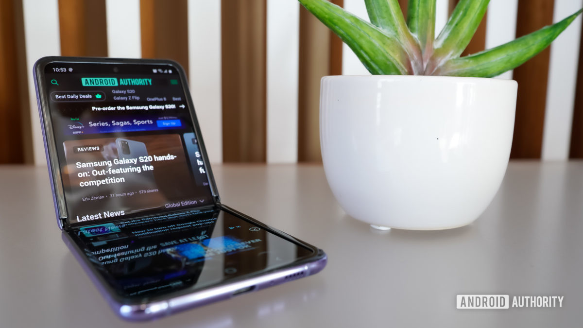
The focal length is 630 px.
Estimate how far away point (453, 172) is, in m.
0.27
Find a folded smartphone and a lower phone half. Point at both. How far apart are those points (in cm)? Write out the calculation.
Folded smartphone: at (150, 192), depth ≈ 30.3 cm
Lower phone half: at (188, 260), depth ≈ 23.6 cm
Gap in the image plane ≈ 3.7 cm
Depth gap = 30.3 − 23.6 = 6.7 cm
Straight-line distance = √(gap in the image plane² + depth gap²) = √(3.7² + 6.7²) = 7.7 cm
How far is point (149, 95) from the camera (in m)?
0.33
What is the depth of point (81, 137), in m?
0.30
